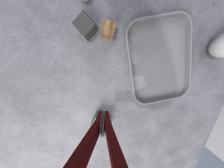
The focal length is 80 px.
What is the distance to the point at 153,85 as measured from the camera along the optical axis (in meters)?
0.205

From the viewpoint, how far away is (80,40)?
0.575 feet

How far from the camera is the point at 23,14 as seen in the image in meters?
0.159

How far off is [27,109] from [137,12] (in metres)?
0.353

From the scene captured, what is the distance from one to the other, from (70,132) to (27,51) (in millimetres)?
227

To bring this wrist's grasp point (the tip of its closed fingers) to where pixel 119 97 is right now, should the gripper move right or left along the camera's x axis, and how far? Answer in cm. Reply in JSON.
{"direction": "right", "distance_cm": 3.0}

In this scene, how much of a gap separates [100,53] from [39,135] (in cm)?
28.3

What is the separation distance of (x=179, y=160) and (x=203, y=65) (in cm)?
31.8

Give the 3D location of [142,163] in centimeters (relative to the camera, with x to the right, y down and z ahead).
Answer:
(10.2, 26.9, 26.1)

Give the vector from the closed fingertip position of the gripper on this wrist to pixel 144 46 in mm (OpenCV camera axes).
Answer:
(88, -130, 84)

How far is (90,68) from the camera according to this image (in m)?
0.189

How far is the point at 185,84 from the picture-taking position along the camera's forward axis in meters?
0.207

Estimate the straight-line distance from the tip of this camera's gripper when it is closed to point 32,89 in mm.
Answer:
208

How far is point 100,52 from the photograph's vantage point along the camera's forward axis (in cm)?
18.3

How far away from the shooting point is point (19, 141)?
0.216 m

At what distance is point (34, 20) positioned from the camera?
163 millimetres

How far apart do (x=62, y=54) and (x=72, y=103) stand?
0.123 meters

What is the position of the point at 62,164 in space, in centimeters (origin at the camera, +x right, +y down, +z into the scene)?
(-15.5, 25.0, 24.1)

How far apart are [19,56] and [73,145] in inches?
10.59

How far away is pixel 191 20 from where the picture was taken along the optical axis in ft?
0.548

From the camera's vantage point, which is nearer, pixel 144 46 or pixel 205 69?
pixel 144 46

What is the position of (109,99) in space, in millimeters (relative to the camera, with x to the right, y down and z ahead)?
(-7, 40, 208)
